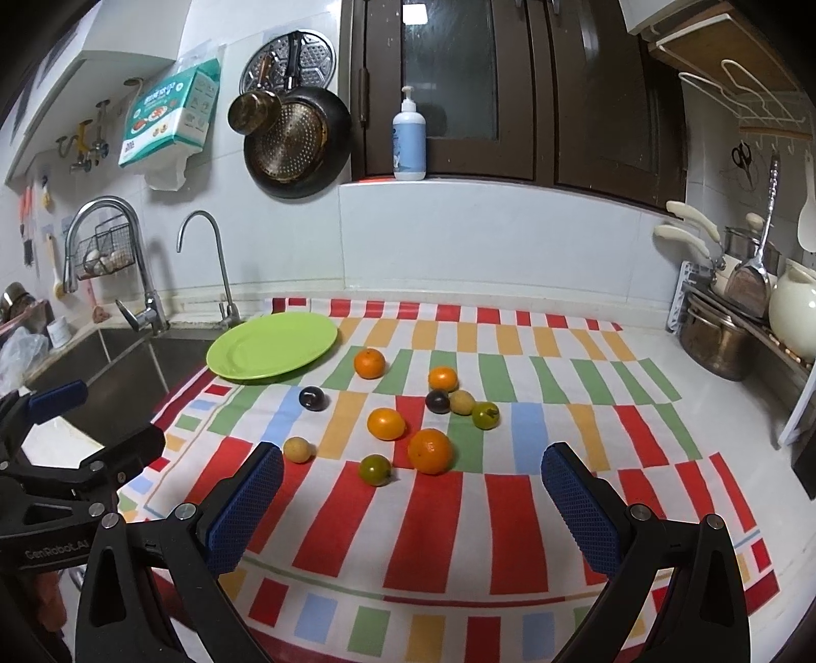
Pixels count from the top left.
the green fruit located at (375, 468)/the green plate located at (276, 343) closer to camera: The green fruit
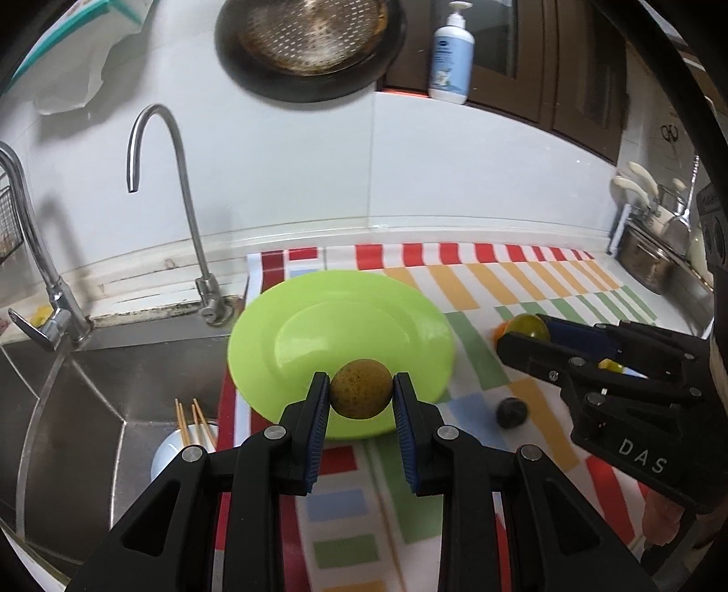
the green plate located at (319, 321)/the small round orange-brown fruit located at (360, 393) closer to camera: The small round orange-brown fruit
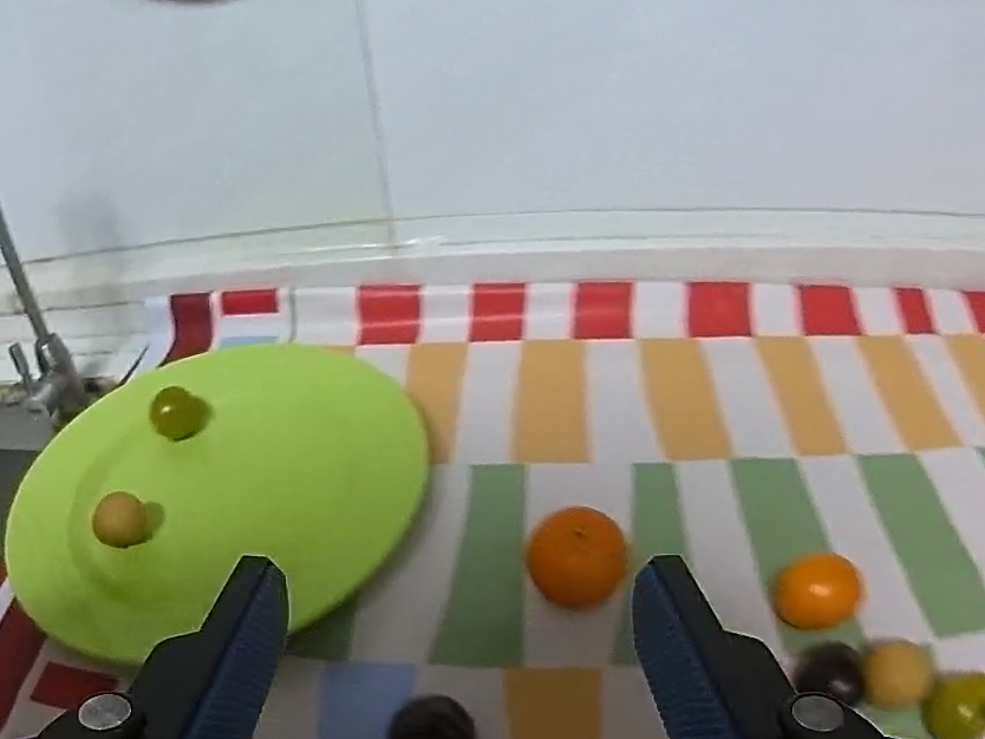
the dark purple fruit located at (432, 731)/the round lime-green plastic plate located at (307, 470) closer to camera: The dark purple fruit
